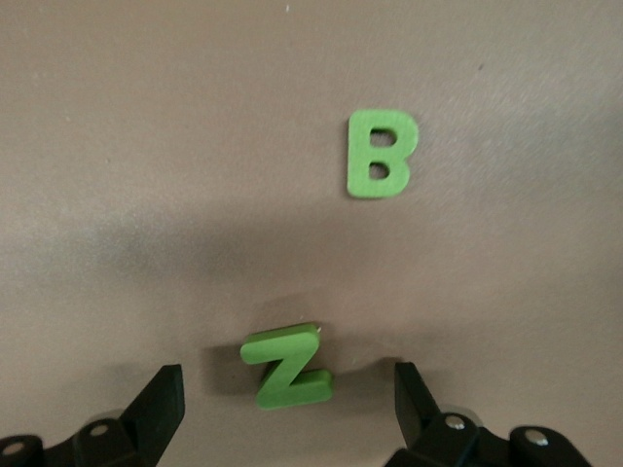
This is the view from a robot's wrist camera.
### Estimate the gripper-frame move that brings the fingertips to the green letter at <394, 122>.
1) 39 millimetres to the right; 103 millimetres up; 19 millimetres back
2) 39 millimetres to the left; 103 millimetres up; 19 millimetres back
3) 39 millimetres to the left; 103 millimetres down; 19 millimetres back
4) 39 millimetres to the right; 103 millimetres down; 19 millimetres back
1

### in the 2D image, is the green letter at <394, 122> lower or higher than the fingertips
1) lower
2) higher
2

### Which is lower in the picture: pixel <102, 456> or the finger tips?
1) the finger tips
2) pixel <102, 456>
2

